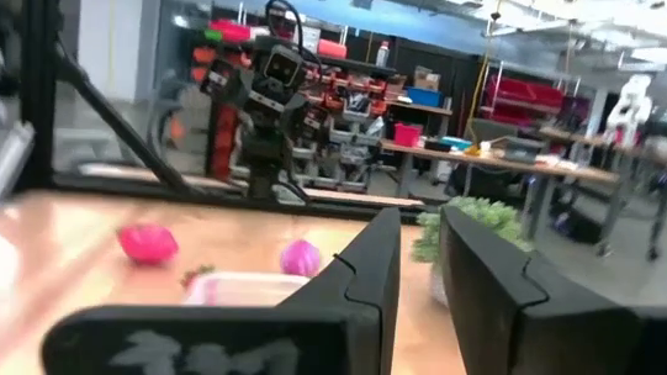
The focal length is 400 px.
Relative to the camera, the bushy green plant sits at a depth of 49.6 centimeters.
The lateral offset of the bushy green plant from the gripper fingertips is 13.4 centimeters to the right.
